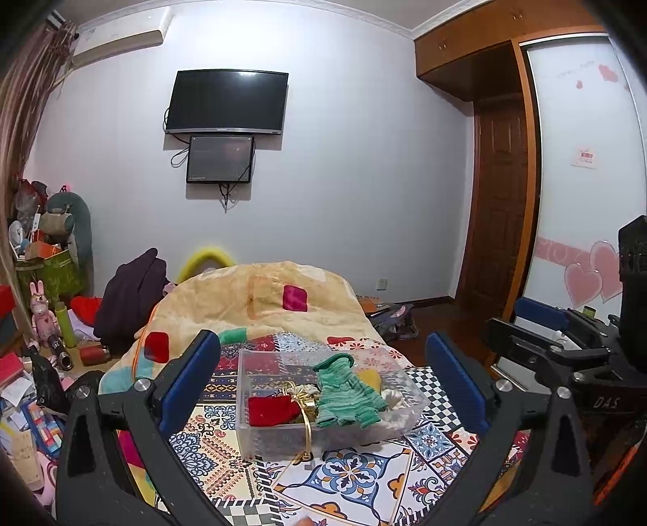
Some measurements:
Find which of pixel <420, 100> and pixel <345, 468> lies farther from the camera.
pixel <420, 100>
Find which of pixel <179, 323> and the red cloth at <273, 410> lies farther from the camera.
pixel <179, 323>
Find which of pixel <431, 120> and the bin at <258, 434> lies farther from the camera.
pixel <431, 120>
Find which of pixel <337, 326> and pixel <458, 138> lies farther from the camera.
pixel <458, 138>
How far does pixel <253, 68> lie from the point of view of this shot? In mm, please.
roughly 1219 millimetres
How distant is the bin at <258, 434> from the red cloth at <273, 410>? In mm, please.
roughly 36 millimetres
